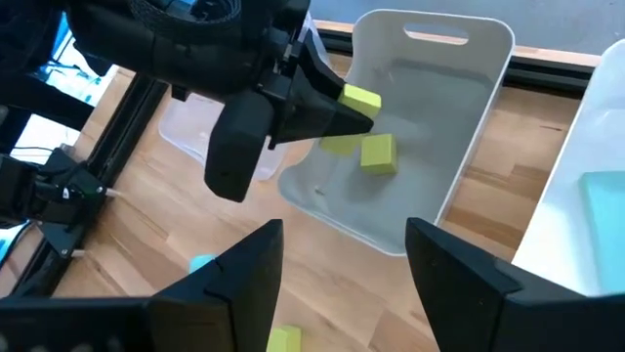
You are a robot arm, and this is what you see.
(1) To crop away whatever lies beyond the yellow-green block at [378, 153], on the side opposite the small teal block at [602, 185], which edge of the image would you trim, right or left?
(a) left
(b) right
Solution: a
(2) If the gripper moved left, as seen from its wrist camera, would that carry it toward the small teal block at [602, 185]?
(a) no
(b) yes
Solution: a
